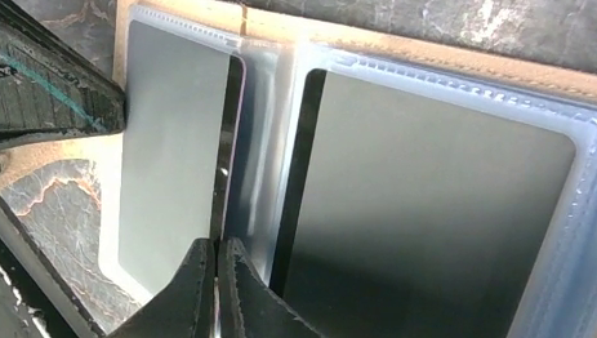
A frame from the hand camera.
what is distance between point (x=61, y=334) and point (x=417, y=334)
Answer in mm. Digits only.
176
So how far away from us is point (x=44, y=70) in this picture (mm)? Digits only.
150
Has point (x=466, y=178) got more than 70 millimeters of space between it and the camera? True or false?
true
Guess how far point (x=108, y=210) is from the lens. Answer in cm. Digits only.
19.0
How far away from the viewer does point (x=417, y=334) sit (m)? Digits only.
0.123
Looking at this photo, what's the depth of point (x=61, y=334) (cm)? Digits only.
23.5
